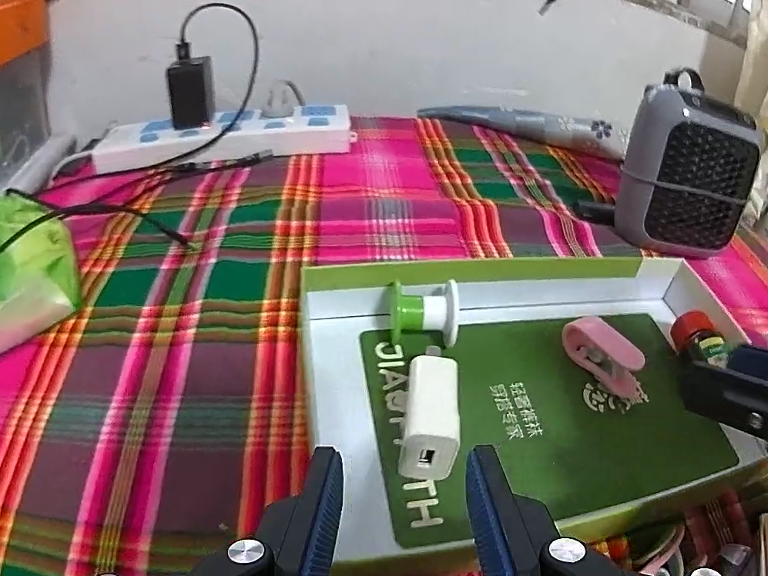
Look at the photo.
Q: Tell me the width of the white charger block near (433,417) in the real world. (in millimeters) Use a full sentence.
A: The white charger block near (433,417) measures 19 millimetres across.
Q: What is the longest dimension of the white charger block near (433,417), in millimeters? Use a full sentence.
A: The actual length of the white charger block near (433,417) is close to 50 millimetres.
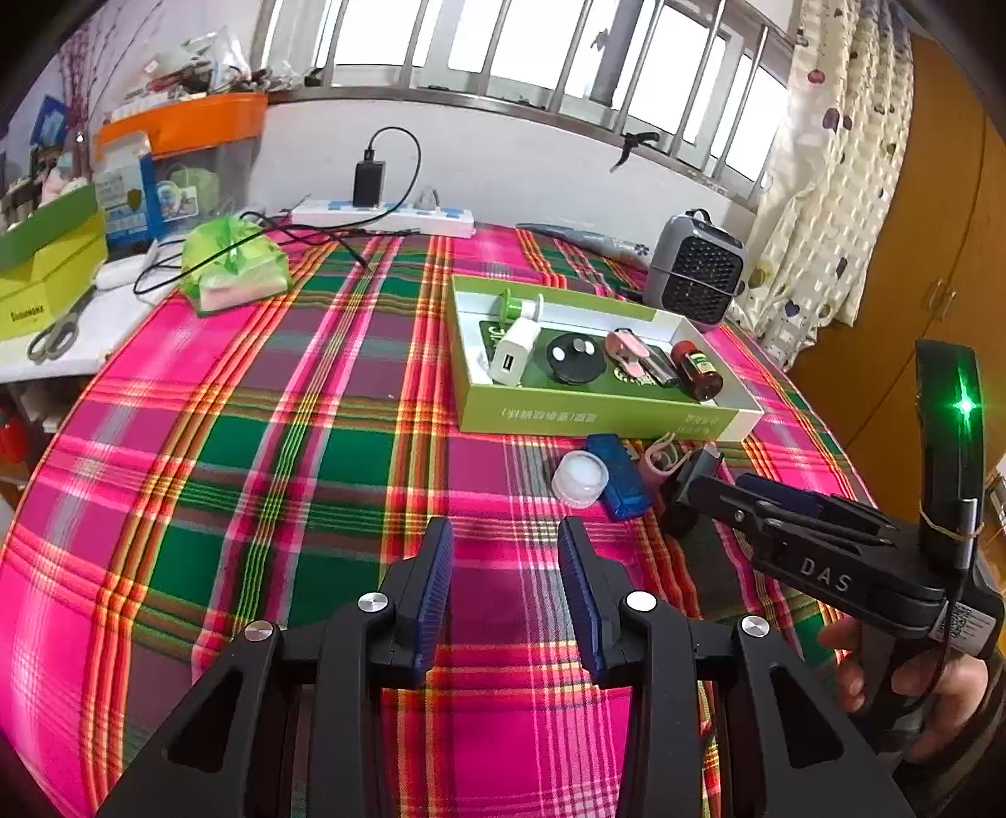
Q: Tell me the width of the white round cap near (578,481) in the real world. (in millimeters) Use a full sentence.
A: The white round cap near (578,481) measures 26 millimetres across.
